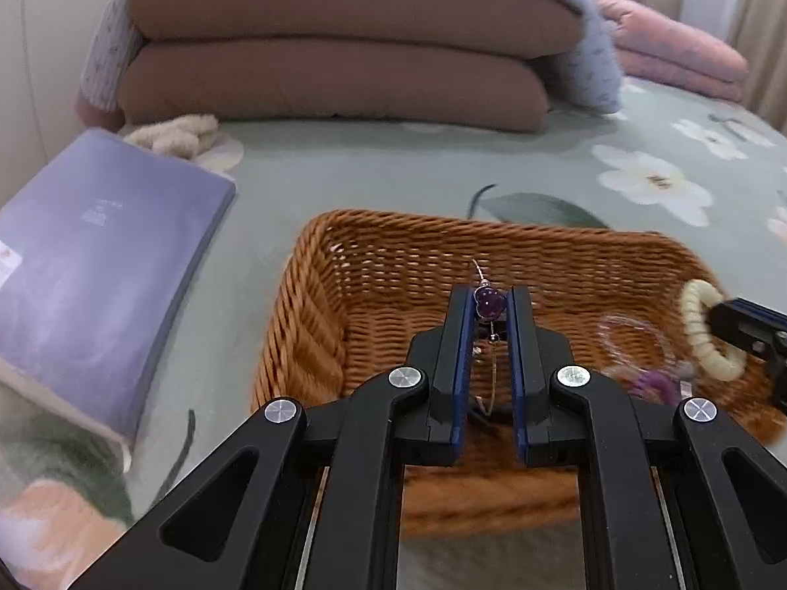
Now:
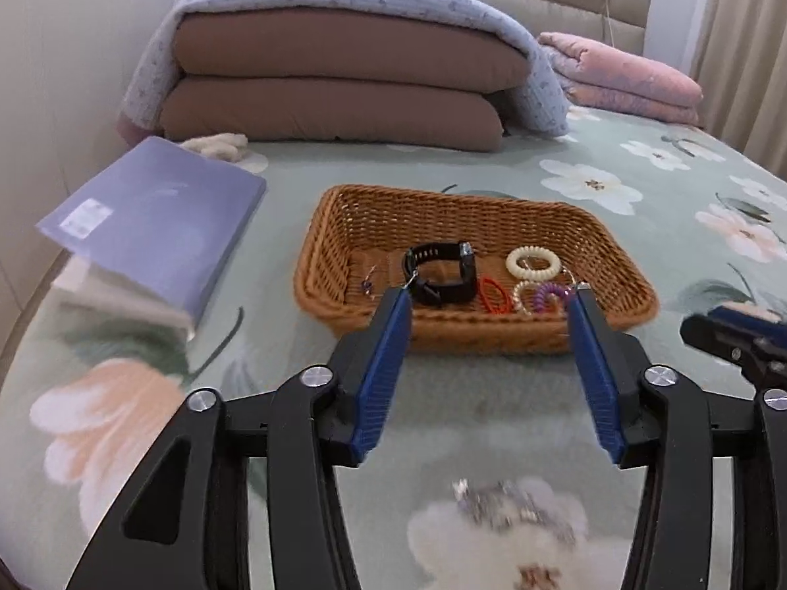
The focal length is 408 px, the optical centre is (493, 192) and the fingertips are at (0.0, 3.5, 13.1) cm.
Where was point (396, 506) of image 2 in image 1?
out of view
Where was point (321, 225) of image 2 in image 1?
[298, 280]
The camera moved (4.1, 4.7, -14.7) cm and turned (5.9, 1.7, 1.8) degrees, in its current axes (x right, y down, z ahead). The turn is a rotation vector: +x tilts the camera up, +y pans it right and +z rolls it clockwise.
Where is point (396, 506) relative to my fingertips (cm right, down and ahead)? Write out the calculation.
In image 1: out of view, so can't triangulate
Depth by eye ~ 18.2 cm
Right of the camera ~ -5.7 cm
Down from the camera ~ 18.4 cm
From the fingertips = (right, down, depth) - fingertips = (-5.7, 18.4, 18.2) - (0.0, 3.5, 13.1) = (-5.7, 14.9, 5.1) cm
Would closing now pinch that exact spot? no
